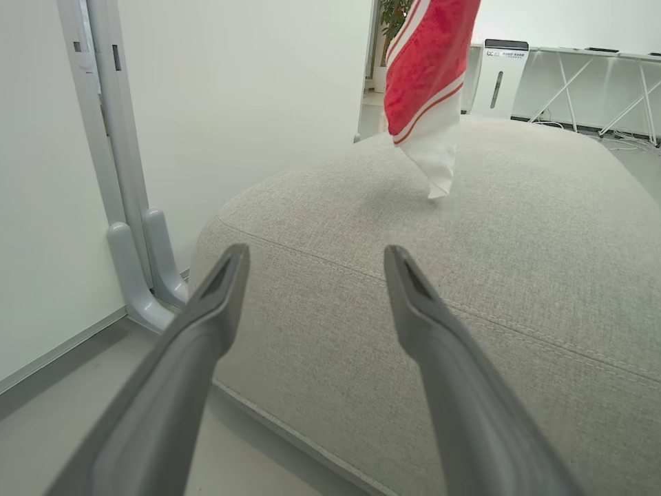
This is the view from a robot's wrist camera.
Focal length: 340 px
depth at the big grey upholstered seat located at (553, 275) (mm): 277
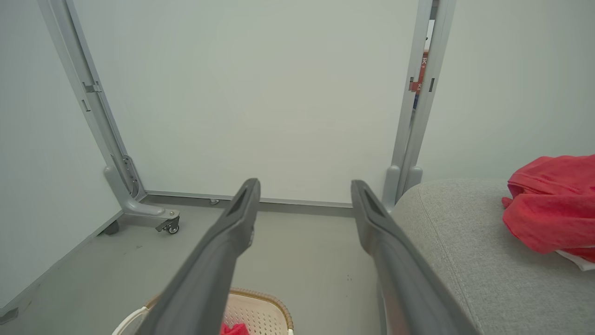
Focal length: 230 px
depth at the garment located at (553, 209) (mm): 231
